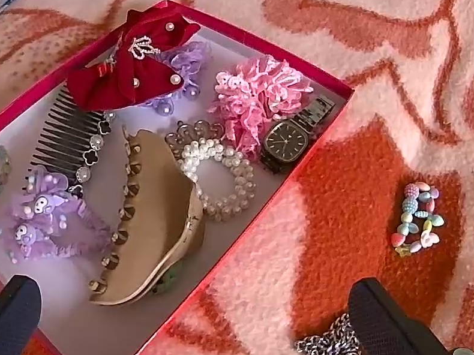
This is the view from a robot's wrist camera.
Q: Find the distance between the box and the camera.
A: About 20.2 centimetres.
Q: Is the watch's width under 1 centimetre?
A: no
